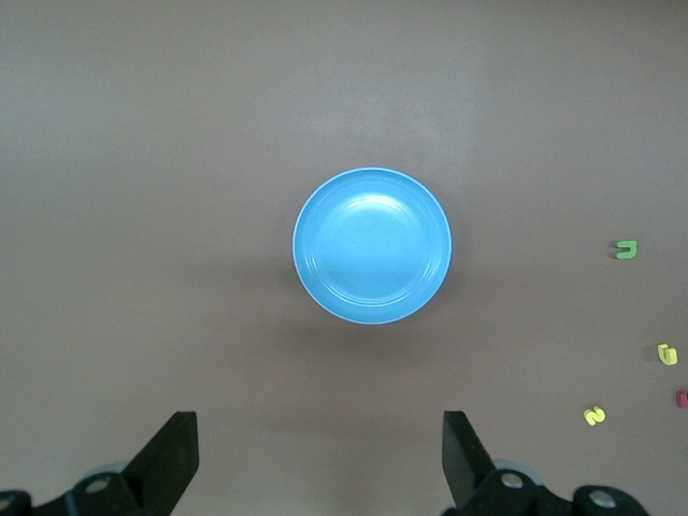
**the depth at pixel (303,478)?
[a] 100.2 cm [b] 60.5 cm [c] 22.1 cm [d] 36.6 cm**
[b] 60.5 cm

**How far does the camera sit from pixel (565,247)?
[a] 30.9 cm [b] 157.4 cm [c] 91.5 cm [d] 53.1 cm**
[d] 53.1 cm

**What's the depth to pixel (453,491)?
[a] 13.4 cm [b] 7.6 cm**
[a] 13.4 cm

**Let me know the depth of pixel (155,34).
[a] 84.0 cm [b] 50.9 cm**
[b] 50.9 cm

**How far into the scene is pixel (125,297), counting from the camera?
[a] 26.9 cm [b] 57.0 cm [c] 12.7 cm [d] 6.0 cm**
[b] 57.0 cm

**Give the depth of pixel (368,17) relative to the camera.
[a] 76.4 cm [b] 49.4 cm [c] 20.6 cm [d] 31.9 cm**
[b] 49.4 cm

